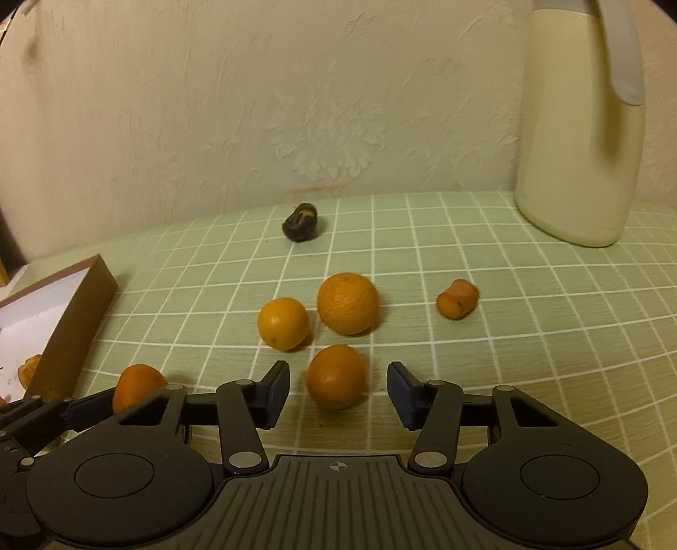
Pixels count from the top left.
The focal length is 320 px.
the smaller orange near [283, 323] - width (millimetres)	33
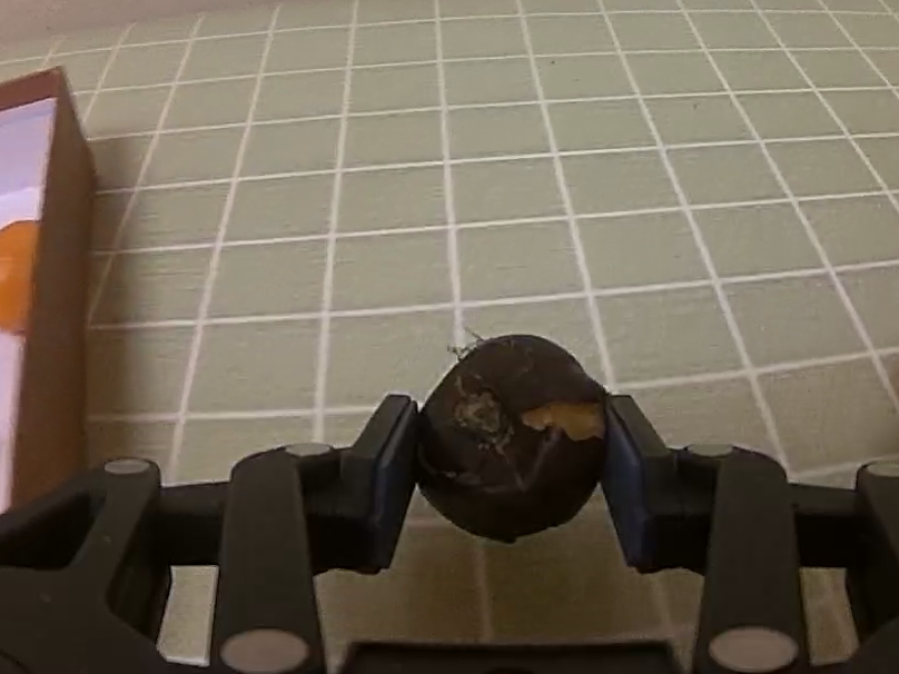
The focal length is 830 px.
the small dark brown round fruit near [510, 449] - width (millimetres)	33
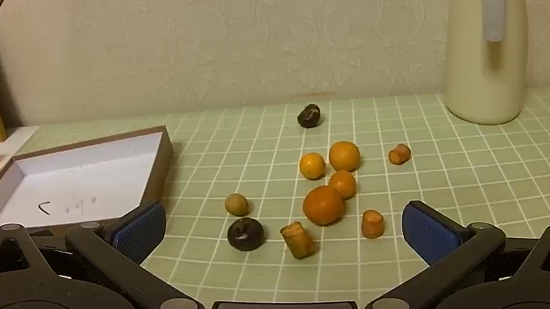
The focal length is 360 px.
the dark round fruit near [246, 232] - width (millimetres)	39
